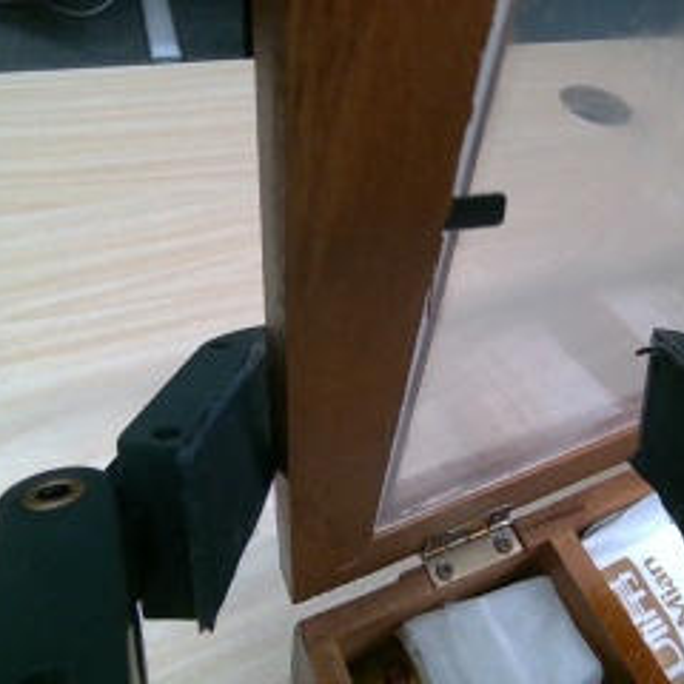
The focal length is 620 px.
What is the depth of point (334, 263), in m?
0.07
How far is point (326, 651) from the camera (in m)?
0.13
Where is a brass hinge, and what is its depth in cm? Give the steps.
Location: (474, 545)
Edge pixels: (428, 566), (512, 530)
Size in pixels = sqrt((512 - 428)**2 + (566 - 530)**2) = 91 px
Physical size ~ 2.3 cm
Distance = focal length * physical size / size in pixels = 620 * 2.3 / 91 = 15.7 cm
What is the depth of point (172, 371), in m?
0.22
